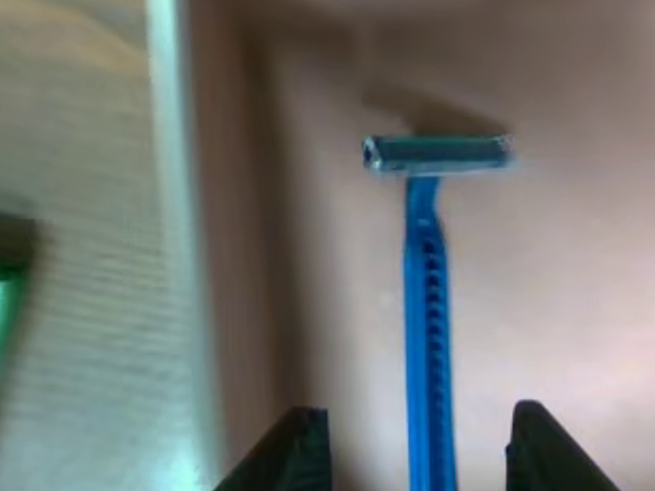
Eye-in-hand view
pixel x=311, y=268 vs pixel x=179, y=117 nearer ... pixel x=179, y=117
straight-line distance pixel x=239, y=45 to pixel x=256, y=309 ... 7 centimeters
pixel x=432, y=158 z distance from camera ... 19 centimeters
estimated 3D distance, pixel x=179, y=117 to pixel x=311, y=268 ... 9 centimeters
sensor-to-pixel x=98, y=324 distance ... 20 centimeters
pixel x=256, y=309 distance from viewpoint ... 19 centimeters
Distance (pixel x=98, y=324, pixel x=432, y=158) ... 10 centimeters
